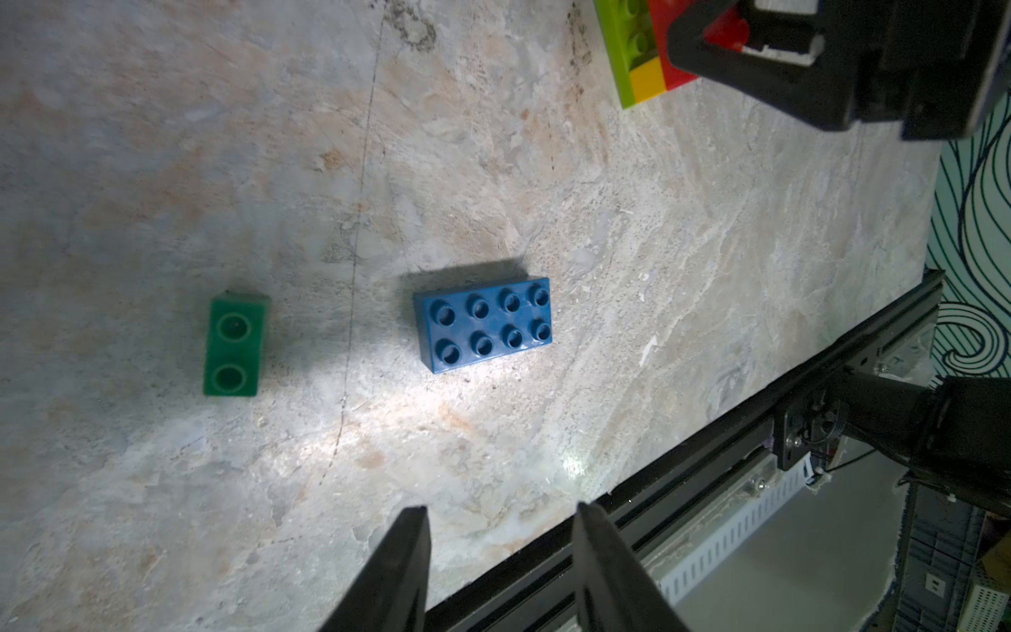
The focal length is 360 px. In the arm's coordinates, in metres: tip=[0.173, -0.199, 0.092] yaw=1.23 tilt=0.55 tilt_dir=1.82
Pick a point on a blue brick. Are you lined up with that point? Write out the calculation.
Blue brick: at (484, 325)
Spot straight below the gripper: (418, 404)
Error right in the picture: about 0.027 m
Error up in the picture: about 0.036 m
Picture right, in the arm's axes = (cos(yaw), sin(yaw)) = (cos(1.23), sin(1.23)) = (0.334, 0.942)
Picture up, in the arm's axes = (-sin(yaw), cos(yaw)) = (-0.942, 0.334)
Move = error right * picture right + error up * picture up = 0.027 * (0.334, 0.942) + 0.036 * (-0.942, 0.334) = (-0.025, 0.037) m
Goal = tip + move = (0.173, -0.199) + (-0.025, 0.037) = (0.148, -0.162) m
Length of the move = sqrt((-0.025)^2 + 0.037^2) = 0.045 m
Lined up (within 0.02 m)? 0.045 >= 0.02, so no
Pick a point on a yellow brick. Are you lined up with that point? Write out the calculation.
Yellow brick: at (647, 82)
Spot straight below the gripper: (418, 404)
Error right in the picture: about 0.118 m
Error up in the picture: about 0.146 m
Picture right, in the arm's axes = (cos(yaw), sin(yaw)) = (cos(1.23), sin(1.23)) = (0.334, 0.942)
Picture up, in the arm's axes = (-sin(yaw), cos(yaw)) = (-0.942, 0.334)
Move = error right * picture right + error up * picture up = 0.118 * (0.334, 0.942) + 0.146 * (-0.942, 0.334) = (-0.098, 0.160) m
Goal = tip + move = (0.173, -0.199) + (-0.098, 0.160) = (0.075, -0.039) m
Length of the move = sqrt((-0.098)^2 + 0.160^2) = 0.188 m
Lined up (within 0.02 m)? 0.188 >= 0.02, so no
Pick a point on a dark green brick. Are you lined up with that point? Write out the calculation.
Dark green brick: at (234, 347)
Spot straight below the gripper: (418, 404)
Error right in the picture: about -0.066 m
Error up in the picture: about 0.038 m
Picture right, in the arm's axes = (cos(yaw), sin(yaw)) = (cos(1.23), sin(1.23)) = (0.334, 0.942)
Picture up, in the arm's axes = (-sin(yaw), cos(yaw)) = (-0.942, 0.334)
Move = error right * picture right + error up * picture up = -0.066 * (0.334, 0.942) + 0.038 * (-0.942, 0.334) = (-0.058, -0.049) m
Goal = tip + move = (0.173, -0.199) + (-0.058, -0.049) = (0.115, -0.248) m
Length of the move = sqrt((-0.058)^2 + (-0.049)^2) = 0.076 m
Lined up (within 0.02 m)? 0.076 >= 0.02, so no
